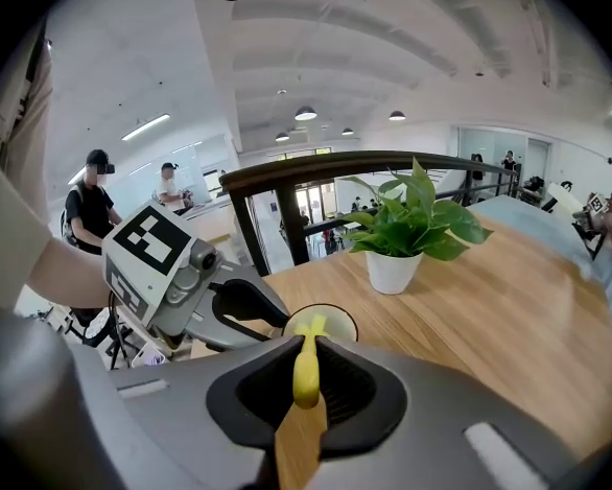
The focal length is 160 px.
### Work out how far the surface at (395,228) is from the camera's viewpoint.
approx. 0.210 meters

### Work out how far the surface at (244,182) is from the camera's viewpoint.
approx. 0.425 meters

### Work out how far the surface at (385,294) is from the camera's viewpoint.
approx. 0.287 meters

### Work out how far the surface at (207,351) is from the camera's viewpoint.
approx. 0.230 meters

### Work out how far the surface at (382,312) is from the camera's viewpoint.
approx. 0.252 meters

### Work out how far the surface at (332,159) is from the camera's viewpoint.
approx. 0.487 meters

